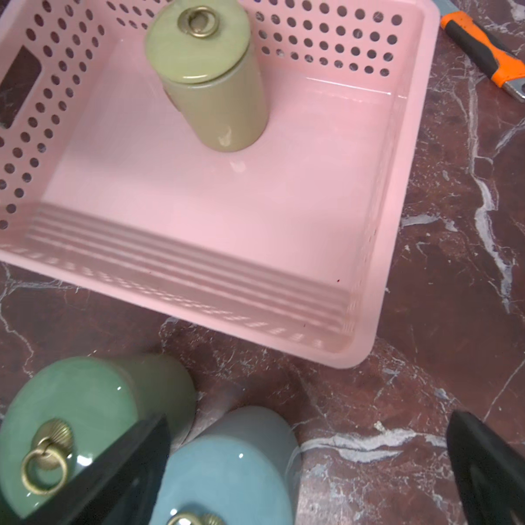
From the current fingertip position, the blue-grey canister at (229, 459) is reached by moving 40 mm left, 66 mm down and 30 mm forward.
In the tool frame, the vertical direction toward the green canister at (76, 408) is down.
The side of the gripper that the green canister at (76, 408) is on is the left.
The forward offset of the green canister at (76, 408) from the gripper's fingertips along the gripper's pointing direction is 45 mm.
